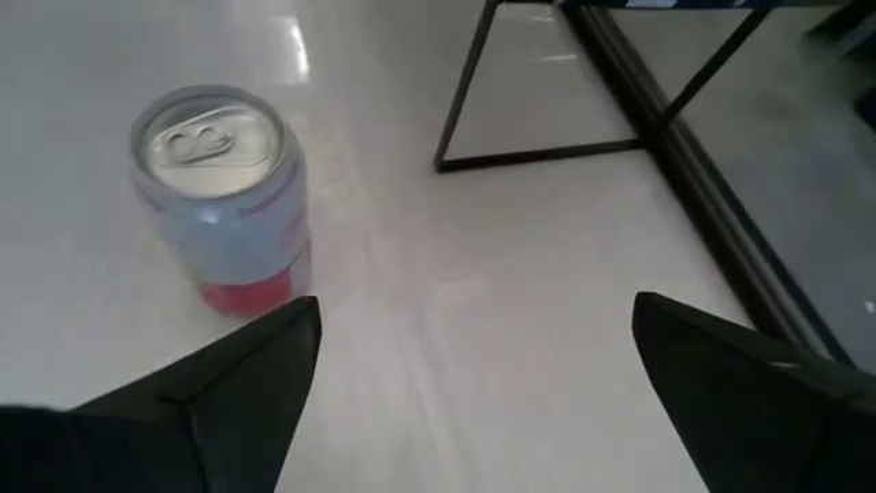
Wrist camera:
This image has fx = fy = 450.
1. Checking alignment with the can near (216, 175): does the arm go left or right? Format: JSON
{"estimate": "left"}
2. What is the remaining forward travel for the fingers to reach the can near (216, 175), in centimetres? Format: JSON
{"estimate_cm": 6.0}
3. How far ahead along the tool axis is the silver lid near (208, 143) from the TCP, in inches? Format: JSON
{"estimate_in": 2.6}
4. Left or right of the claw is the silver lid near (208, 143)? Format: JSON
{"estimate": "left"}
